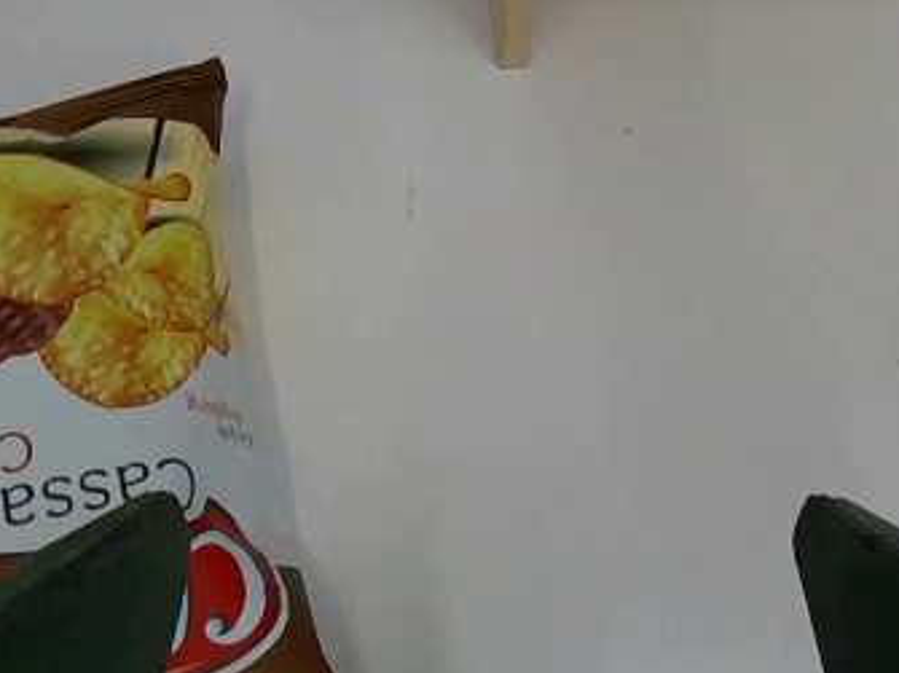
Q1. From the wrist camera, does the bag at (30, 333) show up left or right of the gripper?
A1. left

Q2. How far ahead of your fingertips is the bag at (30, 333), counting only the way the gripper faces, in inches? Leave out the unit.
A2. 6

